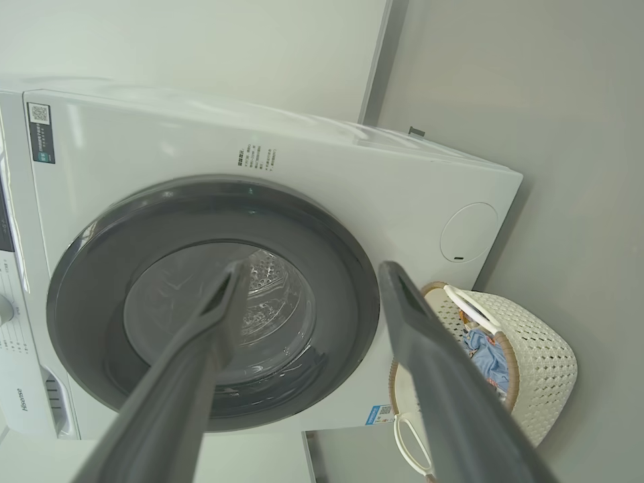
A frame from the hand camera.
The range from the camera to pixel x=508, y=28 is 24.1 in.
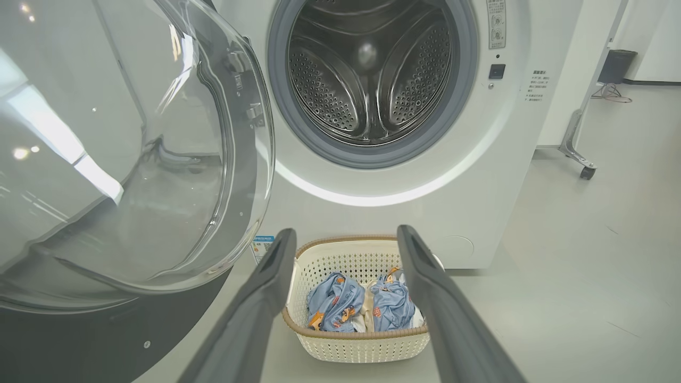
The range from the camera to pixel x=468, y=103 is 17.1 in.
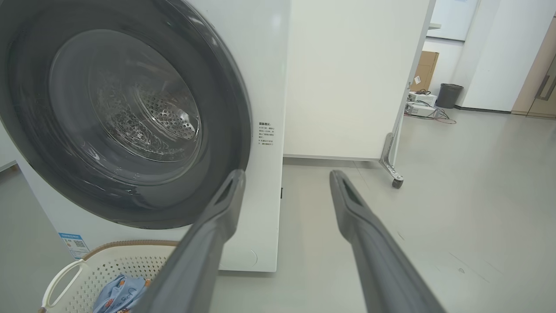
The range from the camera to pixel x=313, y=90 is 40.0 in.
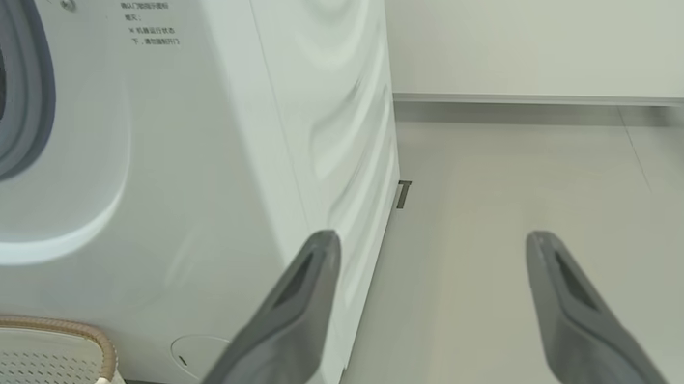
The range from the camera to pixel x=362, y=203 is 24.3 in.
